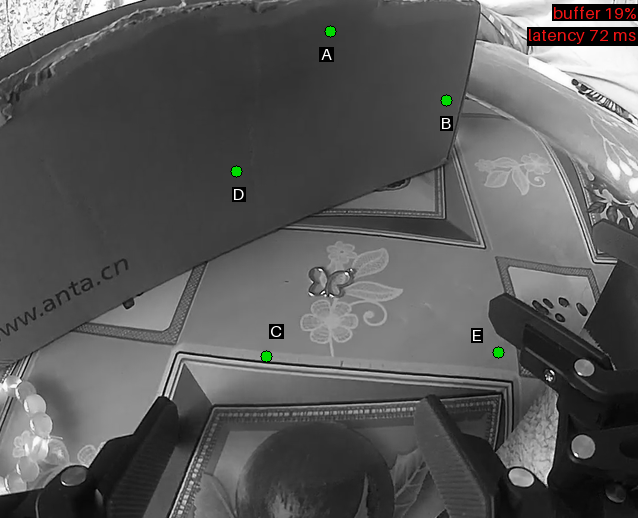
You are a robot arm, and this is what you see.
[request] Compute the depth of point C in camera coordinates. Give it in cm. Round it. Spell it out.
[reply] Thirteen centimetres.
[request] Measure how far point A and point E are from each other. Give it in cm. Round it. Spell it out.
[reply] Fourteen centimetres.
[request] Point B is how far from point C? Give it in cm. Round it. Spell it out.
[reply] Seventeen centimetres.
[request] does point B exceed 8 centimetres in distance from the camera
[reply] Yes.
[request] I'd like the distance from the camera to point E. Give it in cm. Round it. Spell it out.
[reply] Thirteen centimetres.
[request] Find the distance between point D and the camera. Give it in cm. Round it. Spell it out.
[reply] Fourteen centimetres.
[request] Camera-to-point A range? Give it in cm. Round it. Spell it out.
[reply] Twelve centimetres.
